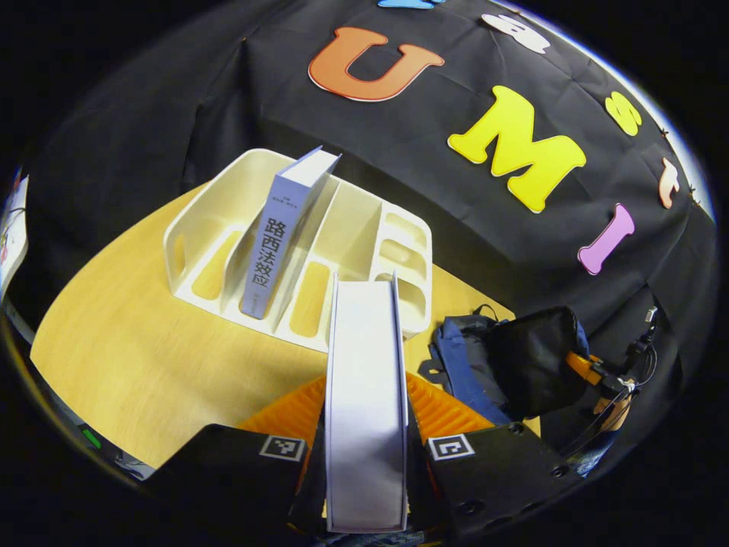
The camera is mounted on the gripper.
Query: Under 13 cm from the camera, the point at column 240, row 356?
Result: no
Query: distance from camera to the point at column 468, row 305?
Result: 67.4 cm
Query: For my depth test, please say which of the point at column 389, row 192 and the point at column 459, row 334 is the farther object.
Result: the point at column 389, row 192
